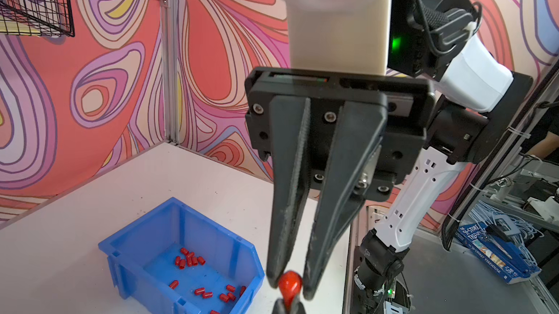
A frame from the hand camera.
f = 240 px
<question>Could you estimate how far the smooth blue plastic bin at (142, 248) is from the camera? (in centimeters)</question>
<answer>Roughly 47.4 centimeters.</answer>
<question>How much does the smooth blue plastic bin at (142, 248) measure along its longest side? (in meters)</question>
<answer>That's around 0.256 meters.</answer>
